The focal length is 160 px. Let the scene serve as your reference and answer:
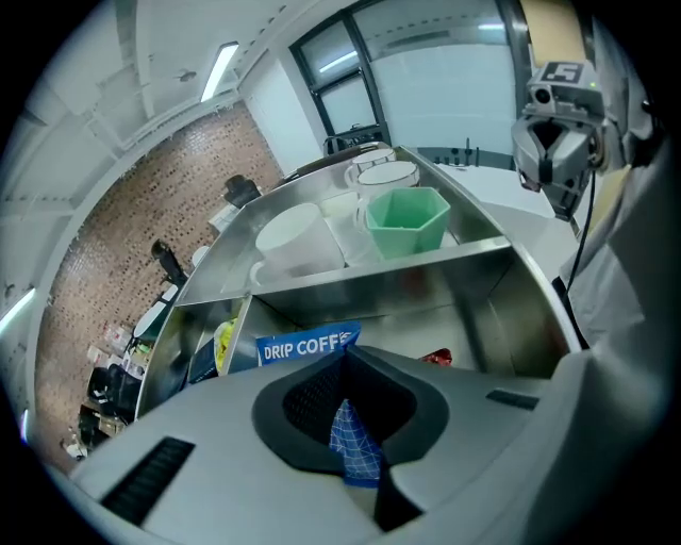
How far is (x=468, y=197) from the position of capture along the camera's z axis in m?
0.123

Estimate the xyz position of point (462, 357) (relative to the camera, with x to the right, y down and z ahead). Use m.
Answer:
(0.107, 0.078, 0.114)

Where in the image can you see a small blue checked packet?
(353,447)

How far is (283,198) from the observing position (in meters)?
0.398

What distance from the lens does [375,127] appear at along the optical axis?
5.837ft

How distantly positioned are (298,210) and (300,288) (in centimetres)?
11.3

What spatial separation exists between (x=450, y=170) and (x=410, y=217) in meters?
1.806

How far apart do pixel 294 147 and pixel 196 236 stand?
7.687 ft

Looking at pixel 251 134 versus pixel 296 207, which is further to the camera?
pixel 251 134

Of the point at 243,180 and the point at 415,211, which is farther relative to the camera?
the point at 243,180

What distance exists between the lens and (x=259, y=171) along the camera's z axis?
2.723 m

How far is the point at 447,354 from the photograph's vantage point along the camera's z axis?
0.343ft

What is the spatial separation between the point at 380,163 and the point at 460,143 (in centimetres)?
241.1

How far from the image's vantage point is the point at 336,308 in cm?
15.1

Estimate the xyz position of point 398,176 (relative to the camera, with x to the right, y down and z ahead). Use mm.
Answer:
(63, -105, 159)

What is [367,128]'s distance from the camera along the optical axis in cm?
184.4

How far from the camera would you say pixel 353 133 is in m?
2.010

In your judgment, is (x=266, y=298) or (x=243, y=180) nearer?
(x=266, y=298)
